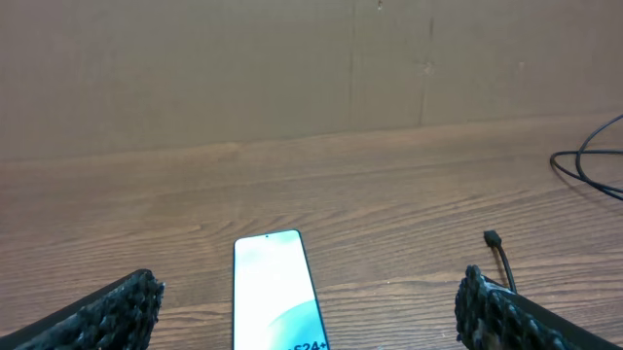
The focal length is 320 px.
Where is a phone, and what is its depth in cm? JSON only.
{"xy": [277, 317], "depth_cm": 26.5}
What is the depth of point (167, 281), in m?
0.32
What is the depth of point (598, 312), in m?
0.27
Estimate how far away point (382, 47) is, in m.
0.57
